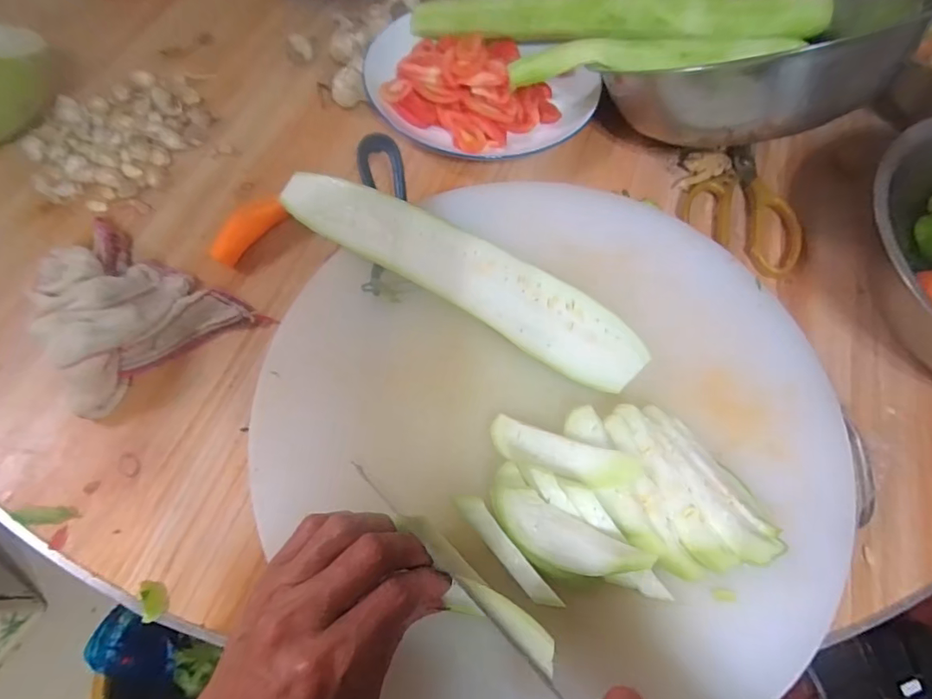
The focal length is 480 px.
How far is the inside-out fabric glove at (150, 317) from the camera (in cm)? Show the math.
Endpoints: (74, 414), (253, 309)
Physical size: about 16.5 cm
Size in the image = sqrt((253 - 74)^2 + (414 - 309)^2) = 208 px
Depth = focal length * physical size / size in the image = 480 * 16.5 / 208 = 38.1 cm
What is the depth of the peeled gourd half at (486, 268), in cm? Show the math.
Endpoints: (295, 175), (640, 371)
Physical size: about 31.2 cm
Size in the image = sqrt((640 - 295)^2 + (371 - 175)^2) = 397 px
Depth = focal length * physical size / size in the image = 480 * 31.2 / 397 = 37.7 cm
